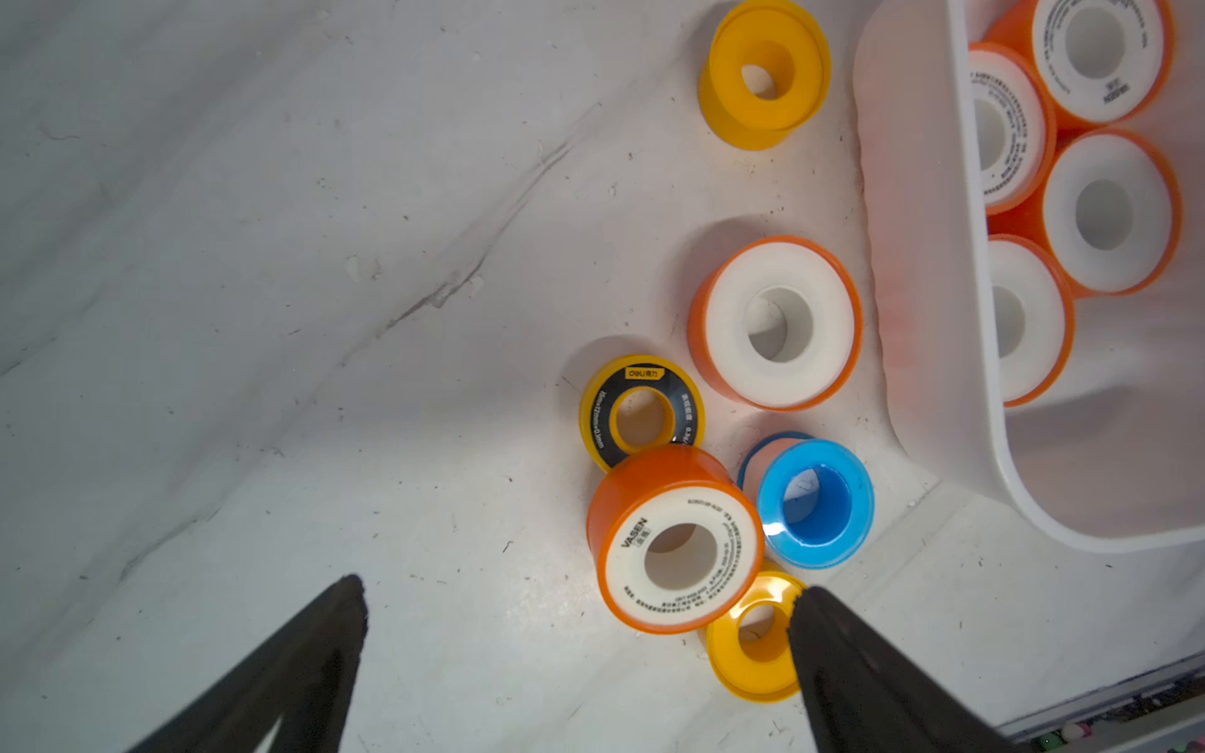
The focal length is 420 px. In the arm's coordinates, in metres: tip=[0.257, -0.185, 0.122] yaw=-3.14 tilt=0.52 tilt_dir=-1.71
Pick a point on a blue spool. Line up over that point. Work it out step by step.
Blue spool: pixel (818, 526)
Where the gripper would land: (576, 494)
Offset right in the image ≈ 0.113 m
Offset up in the image ≈ -0.013 m
Image right, in the arm's axes = (cos(yaw), sin(yaw)) = (cos(-3.14), sin(-3.14)) = (-1.000, -0.002)
Image up, in the arm's axes = (-sin(yaw), cos(yaw)) = (0.002, -1.000)
Move = offset right * image right + offset up * image up = 0.113 * (-1.000, -0.002) + (-0.013) * (0.002, -1.000) = (-0.113, 0.013) m
New position = tip + move = (0.257, -0.185) + (-0.113, 0.013) = (0.144, -0.172) m
Distance to move = sqrt((-0.113)^2 + 0.013^2) = 0.114 m
Lined up before moving (within 0.02 m)? 0.114 >= 0.02, so no
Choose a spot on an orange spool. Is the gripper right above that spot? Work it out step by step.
Orange spool: pixel (1069, 40)
Where the gripper would land: (576, 494)
Offset right in the image ≈ 0.232 m
Offset up in the image ≈ 0.201 m
Image right, in the arm's axes = (cos(yaw), sin(yaw)) = (cos(-3.14), sin(-3.14)) = (-1.000, -0.002)
Image up, in the arm's axes = (-sin(yaw), cos(yaw)) = (0.002, -1.000)
Move = offset right * image right + offset up * image up = 0.232 * (-1.000, -0.002) + 0.201 * (0.002, -1.000) = (-0.232, -0.201) m
New position = tip + move = (0.257, -0.185) + (-0.232, -0.201) = (0.025, -0.386) m
Distance to move = sqrt((-0.232)^2 + (-0.201)^2) = 0.307 m
Lined up (within 0.02 m)? 0.307 >= 0.02, so no
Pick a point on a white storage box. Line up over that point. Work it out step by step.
White storage box: pixel (1089, 459)
Where the gripper would land: (576, 494)
Offset right in the image ≈ 0.261 m
Offset up in the image ≈ 0.014 m
Image right, in the arm's axes = (cos(yaw), sin(yaw)) = (cos(-3.14), sin(-3.14)) = (-1.000, -0.002)
Image up, in the arm's axes = (-sin(yaw), cos(yaw)) = (0.002, -1.000)
Move = offset right * image right + offset up * image up = 0.261 * (-1.000, -0.002) + 0.014 * (0.002, -1.000) = (-0.261, -0.015) m
New position = tip + move = (0.257, -0.185) + (-0.261, -0.015) = (-0.004, -0.200) m
Distance to move = sqrt((-0.261)^2 + (-0.015)^2) = 0.261 m
Lined up before moving (within 0.02 m)? 0.261 >= 0.02, so no
